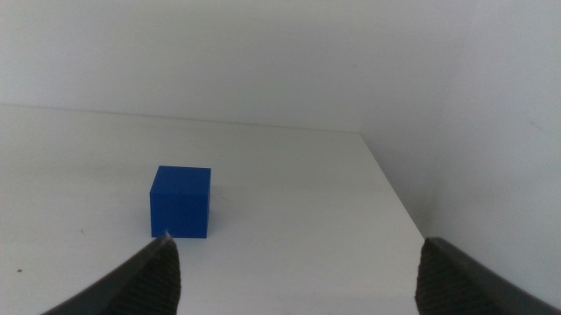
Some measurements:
[request] is the blue cube thinner than 3 cm across
A: No
B: Yes
[reply] A
[request] I want to know how far the blue cube is from the camera.
A: 165.7 cm
B: 77.7 cm
C: 353.3 cm
D: 36.4 cm
[reply] D
